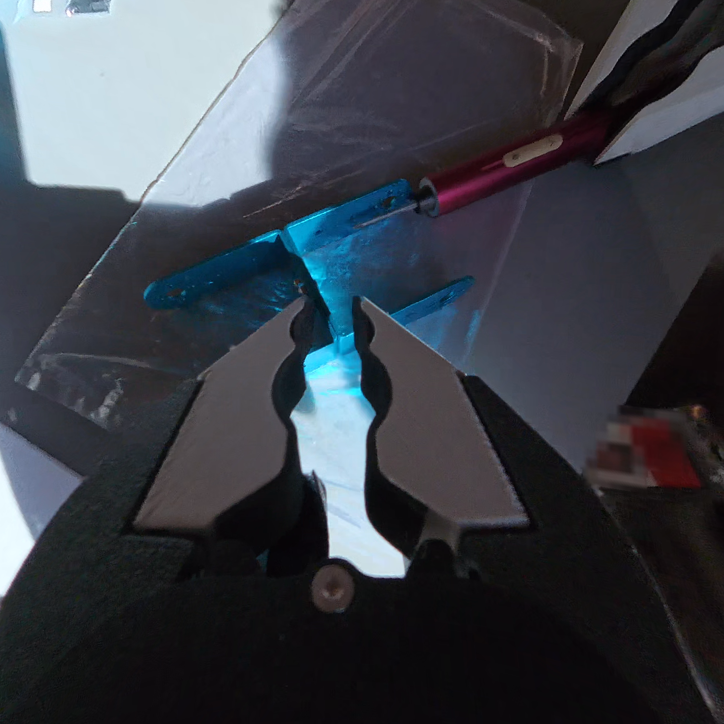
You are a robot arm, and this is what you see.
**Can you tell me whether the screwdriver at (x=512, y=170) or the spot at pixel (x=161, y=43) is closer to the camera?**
the screwdriver at (x=512, y=170)

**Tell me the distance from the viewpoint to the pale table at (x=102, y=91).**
20.4 cm

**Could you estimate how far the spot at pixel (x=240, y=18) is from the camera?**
22.2 cm

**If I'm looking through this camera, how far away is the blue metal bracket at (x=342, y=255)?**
18.3 cm

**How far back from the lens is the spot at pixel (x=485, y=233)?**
19.1 cm

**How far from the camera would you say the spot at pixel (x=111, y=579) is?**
5.6 cm

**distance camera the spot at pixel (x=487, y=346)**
17.7 cm

